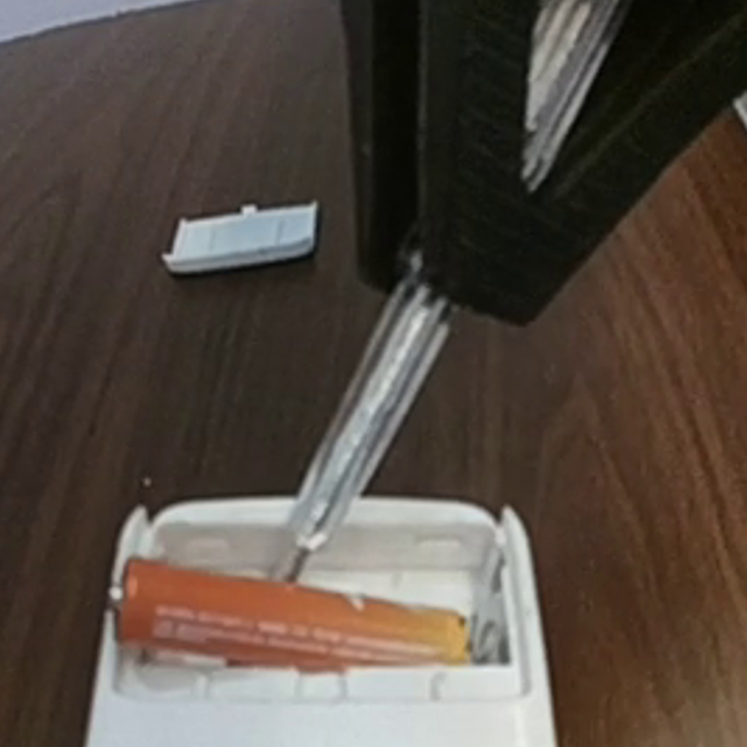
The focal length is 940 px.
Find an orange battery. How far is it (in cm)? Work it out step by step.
Location: (253, 622)
Endpoints: (118, 601), (469, 657)
Size in the image = sqrt((469 - 118)^2 + (657 - 601)^2) = 355 px
Actual size ≈ 4.2 cm
Distance = focal length * actual size / size in the image = 940 * 4.2 / 355 = 11.1 cm
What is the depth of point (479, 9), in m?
0.09
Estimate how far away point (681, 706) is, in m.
0.17
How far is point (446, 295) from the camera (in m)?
0.11
